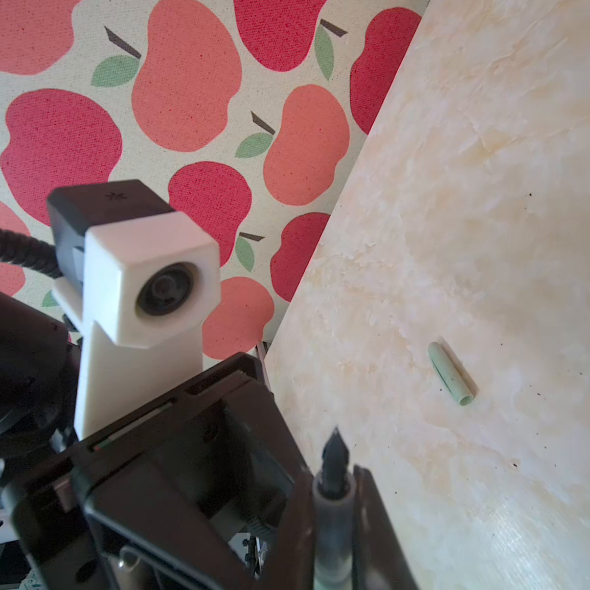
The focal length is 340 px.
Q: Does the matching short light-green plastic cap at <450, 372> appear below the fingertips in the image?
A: No.
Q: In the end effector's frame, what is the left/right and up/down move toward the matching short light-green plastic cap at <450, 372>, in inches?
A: Right by 4.0 inches, down by 3.9 inches.
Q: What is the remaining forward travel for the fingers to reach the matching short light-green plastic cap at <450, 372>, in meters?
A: Approximately 0.166 meters.
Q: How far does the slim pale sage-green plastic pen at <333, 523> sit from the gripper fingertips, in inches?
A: Approximately 0.7 inches.
